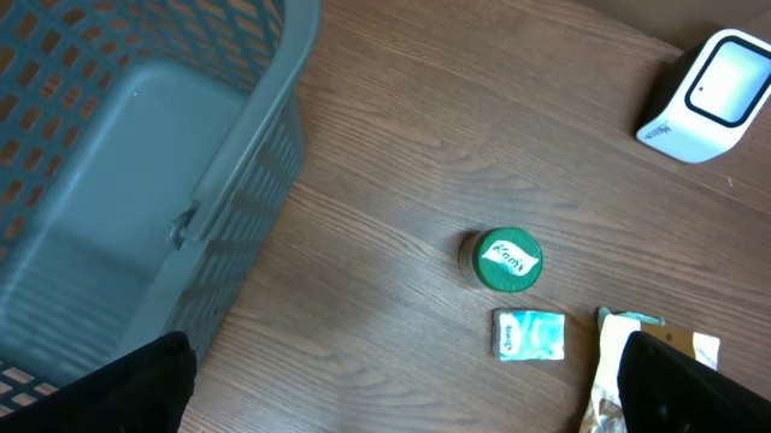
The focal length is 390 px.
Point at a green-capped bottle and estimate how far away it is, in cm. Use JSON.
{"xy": [501, 259], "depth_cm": 38.6}
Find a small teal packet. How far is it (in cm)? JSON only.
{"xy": [528, 331], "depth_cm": 43.5}
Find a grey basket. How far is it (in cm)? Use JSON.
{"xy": [153, 148], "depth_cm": 44.4}
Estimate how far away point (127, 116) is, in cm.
44.4
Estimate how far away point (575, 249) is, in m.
0.48
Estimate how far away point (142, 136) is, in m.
0.44
